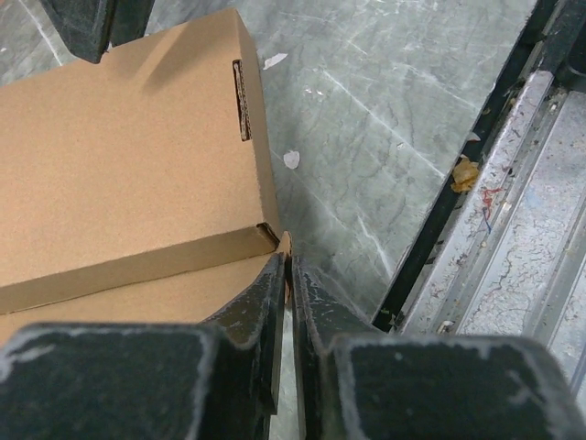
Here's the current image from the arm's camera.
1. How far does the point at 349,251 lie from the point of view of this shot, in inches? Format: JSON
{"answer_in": 6.4}
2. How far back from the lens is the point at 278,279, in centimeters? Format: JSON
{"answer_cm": 11.2}
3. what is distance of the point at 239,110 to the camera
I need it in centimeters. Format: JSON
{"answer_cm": 16.3}
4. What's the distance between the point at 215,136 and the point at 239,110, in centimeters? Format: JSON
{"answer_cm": 1.6}
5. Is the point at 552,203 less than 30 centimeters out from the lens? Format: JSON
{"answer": true}
